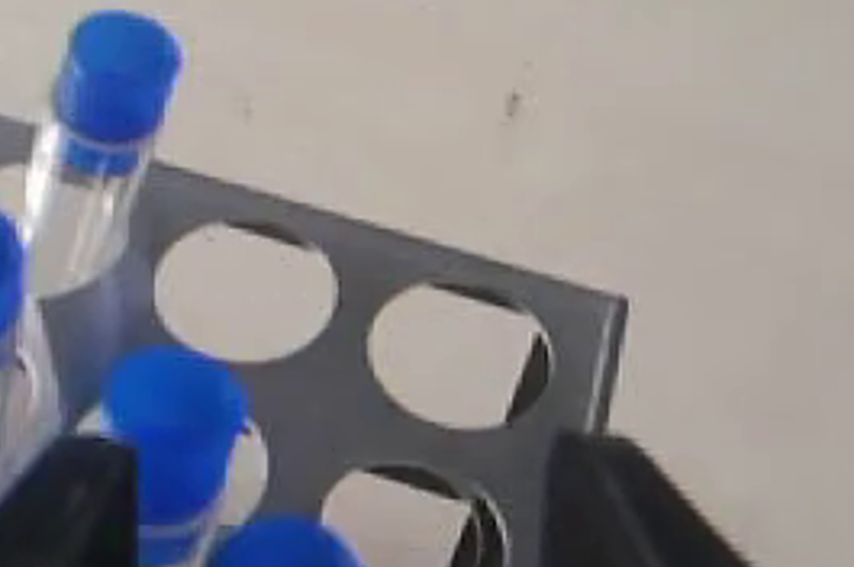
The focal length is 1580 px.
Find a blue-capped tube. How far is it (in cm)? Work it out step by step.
Position in the image: (88, 159)
Edge pixels: (35, 138), (145, 173)
Apparent size = √((145 − 35)² + (173 − 138)²) = 115 px
Real size ≈ 1.2 cm
Depth = focal length × real size ÷ apparent size = 1580 × 1.2 ÷ 115 = 16.5 cm
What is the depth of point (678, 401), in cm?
29.1
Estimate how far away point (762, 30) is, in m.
0.38
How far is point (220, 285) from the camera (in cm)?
29.7
